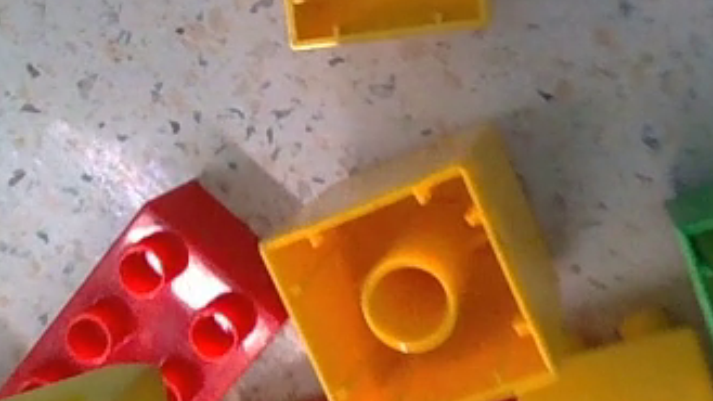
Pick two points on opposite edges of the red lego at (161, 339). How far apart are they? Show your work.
Actual size ≈ 3.1 cm
Edges: (85, 279), (227, 391)
Apparent size = √((227 - 85)² + (391 - 279)²) = 181 px
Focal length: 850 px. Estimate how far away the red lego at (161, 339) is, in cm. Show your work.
Depth = focal length × actual size / apparent size = 850 × 3.1 / 181 = 14.6 cm
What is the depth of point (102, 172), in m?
0.17
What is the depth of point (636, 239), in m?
0.15
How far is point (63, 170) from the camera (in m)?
0.17
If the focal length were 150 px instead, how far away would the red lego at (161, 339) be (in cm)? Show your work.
Depth = focal length × actual size / apparent size = 150 × 3.1 / 181 = 2.6 cm
